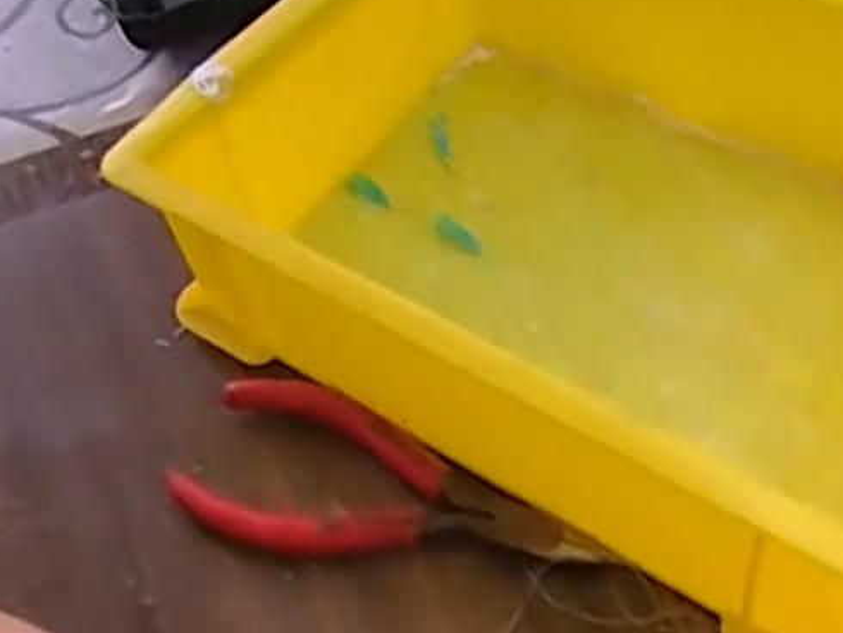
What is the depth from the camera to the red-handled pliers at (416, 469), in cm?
33.5
